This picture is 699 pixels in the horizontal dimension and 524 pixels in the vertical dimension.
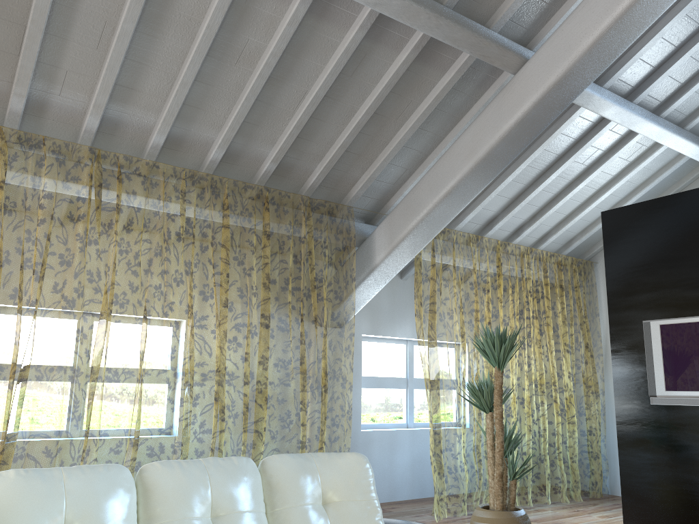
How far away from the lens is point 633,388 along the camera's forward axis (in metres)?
4.79

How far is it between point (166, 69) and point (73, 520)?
2.76 meters

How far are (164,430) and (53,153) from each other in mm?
4530

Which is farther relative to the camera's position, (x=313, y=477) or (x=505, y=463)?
(x=505, y=463)

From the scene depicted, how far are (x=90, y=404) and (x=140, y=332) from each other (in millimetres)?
8899

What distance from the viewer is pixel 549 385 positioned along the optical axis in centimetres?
1296

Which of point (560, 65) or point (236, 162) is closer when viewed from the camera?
point (560, 65)

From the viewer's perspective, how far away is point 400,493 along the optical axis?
5.99 m

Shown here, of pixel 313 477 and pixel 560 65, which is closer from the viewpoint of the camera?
pixel 313 477

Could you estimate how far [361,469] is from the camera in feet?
8.20

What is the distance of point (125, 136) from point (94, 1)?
3.24 ft

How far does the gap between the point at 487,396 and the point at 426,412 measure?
2373 mm

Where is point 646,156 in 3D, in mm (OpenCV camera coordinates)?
(2809, -999, 5732)

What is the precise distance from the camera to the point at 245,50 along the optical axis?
3.78 meters

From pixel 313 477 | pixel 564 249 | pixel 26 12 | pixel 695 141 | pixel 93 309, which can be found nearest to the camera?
pixel 313 477

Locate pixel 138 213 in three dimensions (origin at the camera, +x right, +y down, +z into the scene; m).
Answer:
(-3.36, -0.77, 9.66)

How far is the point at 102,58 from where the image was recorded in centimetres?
358

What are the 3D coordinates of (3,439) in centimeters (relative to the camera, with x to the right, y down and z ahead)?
(-644, 330, 1128)

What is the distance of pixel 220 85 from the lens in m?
3.94

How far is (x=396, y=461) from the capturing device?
6019mm

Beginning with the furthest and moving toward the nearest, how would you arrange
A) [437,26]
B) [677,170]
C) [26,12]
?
[677,170], [437,26], [26,12]

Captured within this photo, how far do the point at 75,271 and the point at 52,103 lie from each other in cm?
597

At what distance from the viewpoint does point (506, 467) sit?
4.33 m
